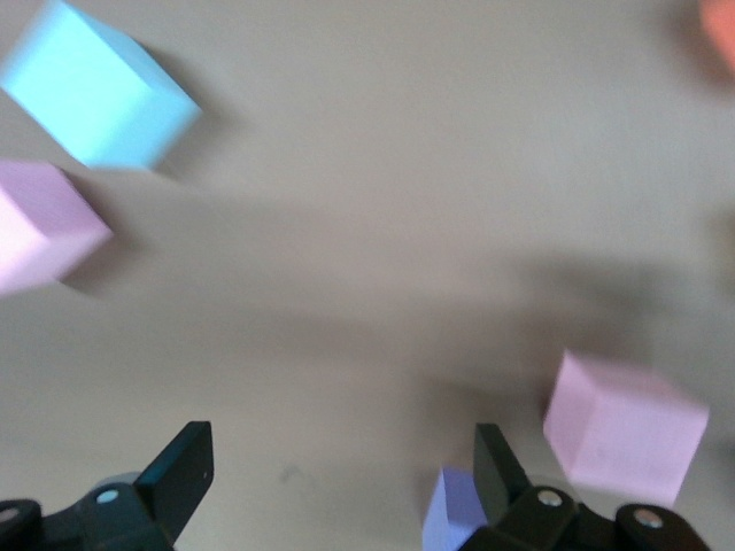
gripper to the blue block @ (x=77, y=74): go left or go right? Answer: left
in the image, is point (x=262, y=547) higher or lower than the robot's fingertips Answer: lower
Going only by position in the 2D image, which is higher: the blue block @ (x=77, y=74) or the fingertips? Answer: the blue block @ (x=77, y=74)
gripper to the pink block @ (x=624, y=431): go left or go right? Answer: right
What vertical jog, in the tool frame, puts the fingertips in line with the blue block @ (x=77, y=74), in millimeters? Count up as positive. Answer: 167
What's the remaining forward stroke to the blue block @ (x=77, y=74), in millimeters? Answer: 90
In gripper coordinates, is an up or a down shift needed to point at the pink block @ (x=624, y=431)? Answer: down
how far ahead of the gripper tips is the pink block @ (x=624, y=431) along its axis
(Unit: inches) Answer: 3.5
